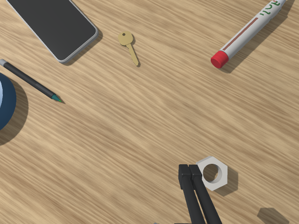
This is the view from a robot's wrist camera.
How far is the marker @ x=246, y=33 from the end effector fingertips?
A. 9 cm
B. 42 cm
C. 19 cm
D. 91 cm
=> C. 19 cm
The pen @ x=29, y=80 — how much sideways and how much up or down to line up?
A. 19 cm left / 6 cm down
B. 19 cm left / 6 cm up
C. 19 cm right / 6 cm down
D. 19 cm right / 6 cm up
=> B. 19 cm left / 6 cm up
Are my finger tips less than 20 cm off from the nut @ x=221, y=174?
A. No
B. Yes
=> B. Yes
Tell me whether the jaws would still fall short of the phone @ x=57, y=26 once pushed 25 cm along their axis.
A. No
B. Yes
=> A. No
